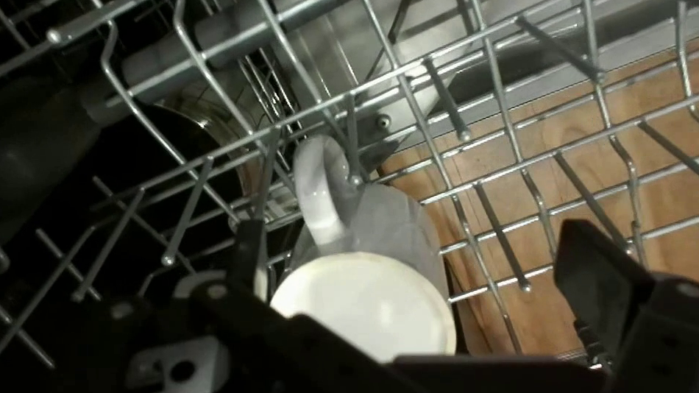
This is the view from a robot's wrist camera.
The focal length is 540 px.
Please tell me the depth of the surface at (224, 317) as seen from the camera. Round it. Maybe 11 cm.
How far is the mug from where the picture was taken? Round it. 22 cm or so.
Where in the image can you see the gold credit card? I can't tell, because I don't see any gold credit card.
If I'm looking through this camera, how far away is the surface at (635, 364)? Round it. 9 cm.
